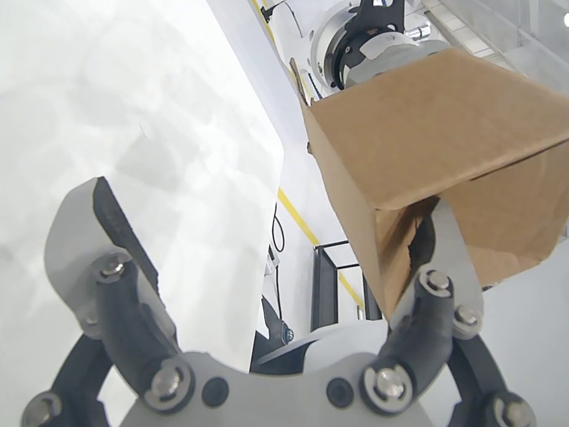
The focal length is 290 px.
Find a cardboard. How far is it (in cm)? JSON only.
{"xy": [455, 126], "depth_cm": 9.8}
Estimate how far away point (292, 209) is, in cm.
220.2
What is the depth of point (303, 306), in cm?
192.8
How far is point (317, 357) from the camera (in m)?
0.549
